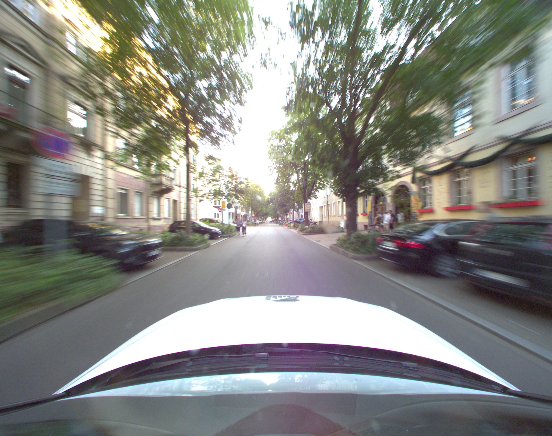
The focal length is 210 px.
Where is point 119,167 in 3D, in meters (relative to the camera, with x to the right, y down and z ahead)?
(-8.67, -2.77, 11.71)

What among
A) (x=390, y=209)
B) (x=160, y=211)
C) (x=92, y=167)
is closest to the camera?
(x=92, y=167)

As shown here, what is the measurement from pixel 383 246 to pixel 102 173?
603 inches

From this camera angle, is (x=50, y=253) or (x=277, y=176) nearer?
(x=50, y=253)

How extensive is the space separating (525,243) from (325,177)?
27.6ft

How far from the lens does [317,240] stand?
14956 millimetres

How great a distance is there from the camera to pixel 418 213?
43.4 feet

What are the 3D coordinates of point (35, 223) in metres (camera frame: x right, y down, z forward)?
(-6.77, 0.16, 5.99)

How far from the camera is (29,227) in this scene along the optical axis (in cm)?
597

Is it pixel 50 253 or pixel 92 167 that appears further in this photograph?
pixel 92 167

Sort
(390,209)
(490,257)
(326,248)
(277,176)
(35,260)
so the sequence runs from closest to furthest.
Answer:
(490,257)
(35,260)
(326,248)
(390,209)
(277,176)

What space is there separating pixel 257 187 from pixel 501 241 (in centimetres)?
4718

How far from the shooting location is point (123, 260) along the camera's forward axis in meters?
5.79

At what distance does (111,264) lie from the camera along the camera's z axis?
195 inches

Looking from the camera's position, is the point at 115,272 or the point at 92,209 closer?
the point at 115,272

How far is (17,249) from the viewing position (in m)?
4.62

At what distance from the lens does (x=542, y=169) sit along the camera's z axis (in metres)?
7.19

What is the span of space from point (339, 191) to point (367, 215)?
12.5 metres

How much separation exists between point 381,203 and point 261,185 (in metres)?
34.3

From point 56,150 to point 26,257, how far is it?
221 cm

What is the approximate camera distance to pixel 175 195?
2250cm

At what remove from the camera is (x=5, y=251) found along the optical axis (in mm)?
4490

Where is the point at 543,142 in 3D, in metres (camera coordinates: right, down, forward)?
(9.27, -2.58, 6.98)
